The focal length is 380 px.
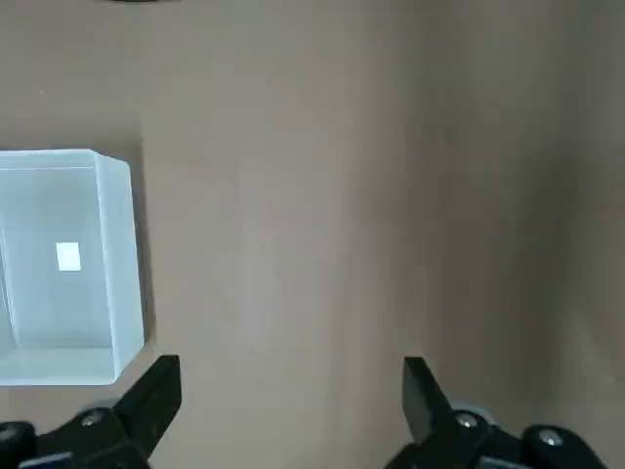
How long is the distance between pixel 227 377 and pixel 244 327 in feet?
0.306

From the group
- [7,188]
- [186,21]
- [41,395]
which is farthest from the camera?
[41,395]

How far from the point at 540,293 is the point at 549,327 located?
5.9 centimetres

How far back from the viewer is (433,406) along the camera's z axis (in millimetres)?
106

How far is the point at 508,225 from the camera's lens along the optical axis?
1.923 feet

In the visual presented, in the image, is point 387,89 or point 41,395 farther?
point 41,395

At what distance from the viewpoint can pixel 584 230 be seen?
1.911ft

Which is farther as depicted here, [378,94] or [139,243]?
[139,243]

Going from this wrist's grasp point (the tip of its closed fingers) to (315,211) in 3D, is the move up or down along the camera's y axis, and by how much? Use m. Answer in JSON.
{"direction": "up", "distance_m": 0.095}

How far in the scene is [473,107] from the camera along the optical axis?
1.857 ft

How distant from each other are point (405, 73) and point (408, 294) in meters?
0.339

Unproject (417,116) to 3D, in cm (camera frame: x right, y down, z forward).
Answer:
(15.6, -18.6, 57.0)

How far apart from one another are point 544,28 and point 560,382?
1.808ft

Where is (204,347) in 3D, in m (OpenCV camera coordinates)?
(-0.182, 0.178, 0.628)

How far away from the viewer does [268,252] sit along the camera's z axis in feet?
1.981

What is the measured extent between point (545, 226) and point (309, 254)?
0.370m

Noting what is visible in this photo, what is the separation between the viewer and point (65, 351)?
621 mm

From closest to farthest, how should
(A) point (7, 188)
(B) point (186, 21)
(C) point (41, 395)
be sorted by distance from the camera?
(B) point (186, 21), (A) point (7, 188), (C) point (41, 395)

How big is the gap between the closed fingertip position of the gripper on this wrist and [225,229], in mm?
469

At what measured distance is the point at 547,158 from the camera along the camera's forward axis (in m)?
0.571

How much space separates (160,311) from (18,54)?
450mm

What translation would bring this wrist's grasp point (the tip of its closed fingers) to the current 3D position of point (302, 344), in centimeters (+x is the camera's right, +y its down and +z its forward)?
(-1.1, 12.1, 46.6)

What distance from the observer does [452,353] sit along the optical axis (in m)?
0.616

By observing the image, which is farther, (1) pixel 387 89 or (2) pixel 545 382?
(2) pixel 545 382

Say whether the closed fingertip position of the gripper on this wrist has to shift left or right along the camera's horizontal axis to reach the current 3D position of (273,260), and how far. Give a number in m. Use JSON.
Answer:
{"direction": "left", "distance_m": 0.056}

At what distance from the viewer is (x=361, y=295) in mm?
609

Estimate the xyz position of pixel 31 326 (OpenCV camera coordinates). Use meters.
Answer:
(-0.473, 0.146, 0.629)
